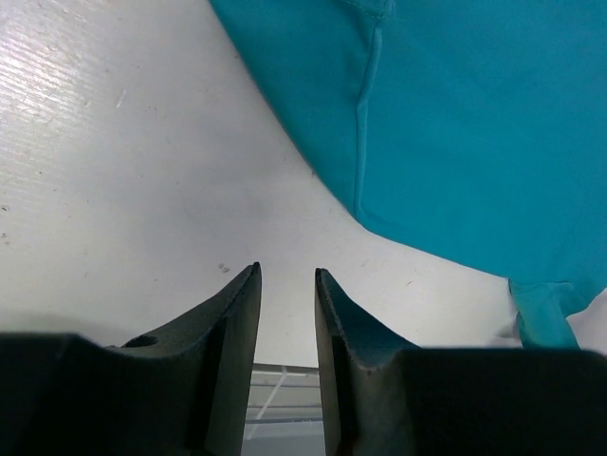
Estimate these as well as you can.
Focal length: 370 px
### From the camera's point of view, is point [394, 320] or point [341, 88] farther away?
Point [394, 320]

### Estimate depth: point [332, 90].
0.201 m

### Ranking point [443, 371] and point [157, 133] by distance from the camera, which comes out farther?
Point [157, 133]

### From the camera's viewpoint, is point [313, 289] closer in than point [517, 247]? Reply YES or NO.
YES

